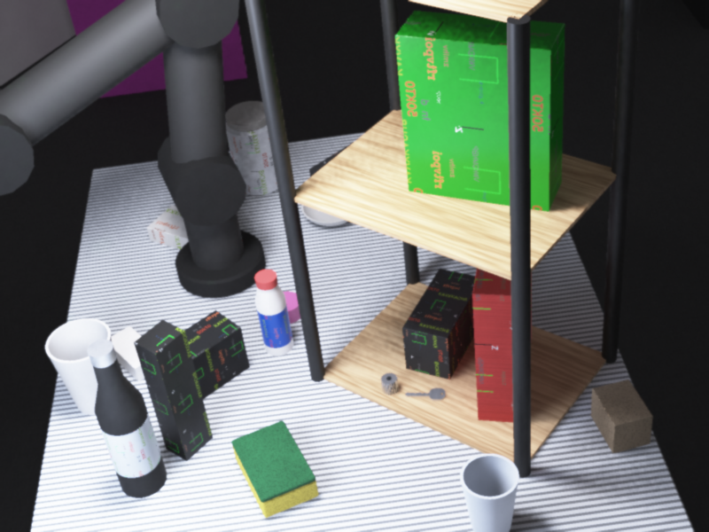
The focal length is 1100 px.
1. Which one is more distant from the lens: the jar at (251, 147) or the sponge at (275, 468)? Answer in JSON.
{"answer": "jar"}
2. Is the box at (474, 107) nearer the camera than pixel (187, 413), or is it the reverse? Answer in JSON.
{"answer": "box at (474, 107)"}
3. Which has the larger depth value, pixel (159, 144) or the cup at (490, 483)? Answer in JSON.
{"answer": "pixel (159, 144)"}
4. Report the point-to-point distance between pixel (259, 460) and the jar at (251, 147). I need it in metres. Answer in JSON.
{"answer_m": 0.63}
